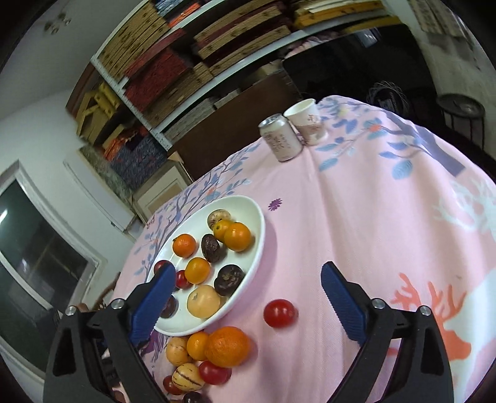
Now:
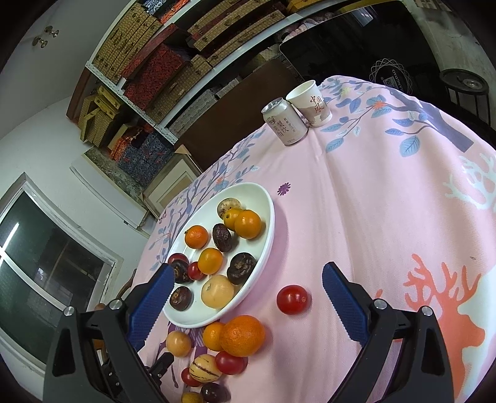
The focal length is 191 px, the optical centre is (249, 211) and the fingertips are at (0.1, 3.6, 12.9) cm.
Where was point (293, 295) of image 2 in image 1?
[280, 309]
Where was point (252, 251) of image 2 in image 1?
[240, 264]
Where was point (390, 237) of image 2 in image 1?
[379, 256]
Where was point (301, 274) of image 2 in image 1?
[289, 288]
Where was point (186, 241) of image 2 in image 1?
[174, 248]
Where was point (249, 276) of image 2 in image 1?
[236, 288]
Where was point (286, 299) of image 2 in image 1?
[273, 313]
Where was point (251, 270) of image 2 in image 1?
[238, 283]
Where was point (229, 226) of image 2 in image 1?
[218, 237]
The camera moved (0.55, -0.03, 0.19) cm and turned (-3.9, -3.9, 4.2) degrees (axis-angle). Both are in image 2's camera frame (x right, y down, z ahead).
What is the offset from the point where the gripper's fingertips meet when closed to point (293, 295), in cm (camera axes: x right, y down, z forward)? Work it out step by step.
Match in image 1: (280, 309)
Lens distortion: too large to triangulate
Depth by eye ≈ 15.7 cm
Right of the camera ≈ 3.9 cm
Down from the camera ≈ 7.6 cm
Offset = (right, down, depth) - fingertips = (3.9, 7.6, 15.7) - (0.1, 3.6, 12.9) = (3.8, 4.0, 2.8) cm
Is that point where the fingertips would close? no
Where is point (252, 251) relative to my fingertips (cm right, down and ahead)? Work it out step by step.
Match in image 1: (240, 264)
Lens distortion: small
With the camera's turn undone = (240, 264) rotated by (3.9, 3.9, -4.2) degrees = (256, 250)
Shift in x = 256 - 252 = 4 px, too small to triangulate
Depth by eye ≈ 25.3 cm
Right of the camera = (x - centre x) * depth / focal length = (252 - 249) * 25.3 / 191 = 0.4 cm
Down from the camera = (y - centre y) * depth / focal length = (251 - 211) * 25.3 / 191 = 5.3 cm
Offset = (right, down, depth) - fingertips = (0.4, 5.3, 25.3) - (0.1, 3.6, 12.9) = (0.3, 1.7, 12.4) cm
Is that point where the fingertips would close? no
